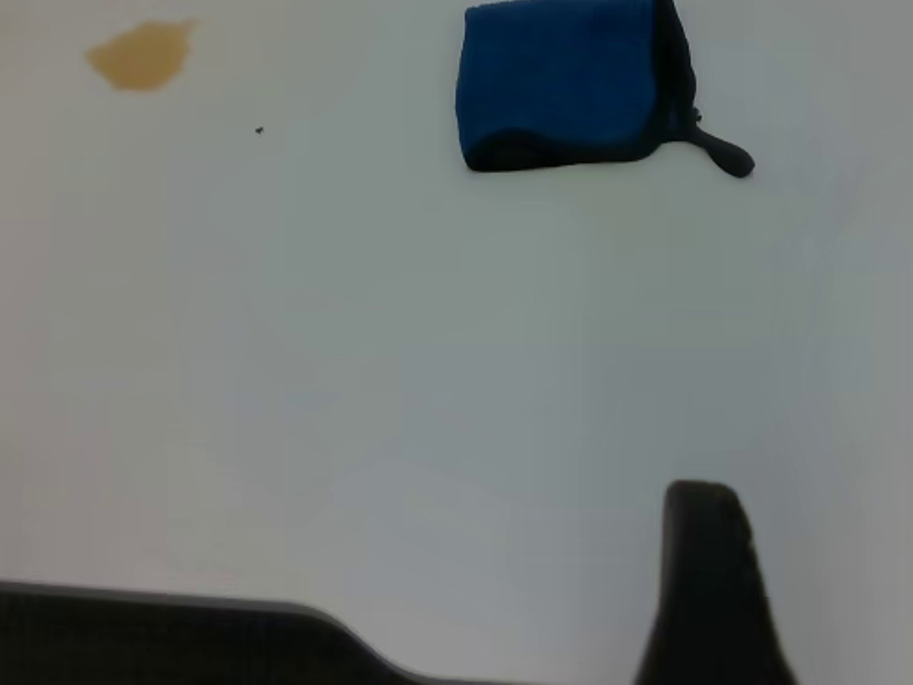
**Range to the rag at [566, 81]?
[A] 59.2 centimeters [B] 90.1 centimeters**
A

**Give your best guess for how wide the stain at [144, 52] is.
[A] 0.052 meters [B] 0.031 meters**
A

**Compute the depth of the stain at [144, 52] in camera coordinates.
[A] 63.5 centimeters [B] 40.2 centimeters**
A

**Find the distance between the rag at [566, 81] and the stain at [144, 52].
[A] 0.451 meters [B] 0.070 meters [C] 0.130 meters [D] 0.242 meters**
D

